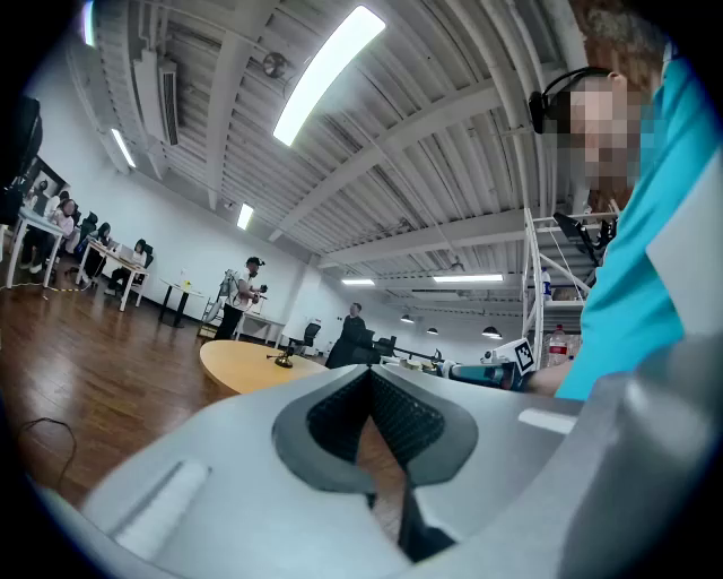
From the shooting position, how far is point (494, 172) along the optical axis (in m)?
1.597

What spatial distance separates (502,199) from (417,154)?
131.1cm

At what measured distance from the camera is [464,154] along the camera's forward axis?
5.026 feet

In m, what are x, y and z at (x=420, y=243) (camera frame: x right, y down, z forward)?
(0.787, -0.654, 2.799)

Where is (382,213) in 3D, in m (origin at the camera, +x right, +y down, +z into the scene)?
(0.135, -1.181, 2.788)

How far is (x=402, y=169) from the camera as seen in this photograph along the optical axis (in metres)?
1.940

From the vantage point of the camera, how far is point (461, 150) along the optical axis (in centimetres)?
151.2

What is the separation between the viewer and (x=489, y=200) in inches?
77.43

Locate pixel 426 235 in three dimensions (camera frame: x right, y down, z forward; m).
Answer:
(0.879, -0.786, 2.762)

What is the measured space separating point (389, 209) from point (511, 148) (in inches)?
75.44

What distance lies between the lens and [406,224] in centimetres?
291.9

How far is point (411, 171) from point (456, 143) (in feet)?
2.169

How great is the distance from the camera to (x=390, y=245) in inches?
127.49

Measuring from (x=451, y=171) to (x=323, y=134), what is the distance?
1.635 meters

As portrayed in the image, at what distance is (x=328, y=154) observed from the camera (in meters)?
1.881

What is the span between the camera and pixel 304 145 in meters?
1.794
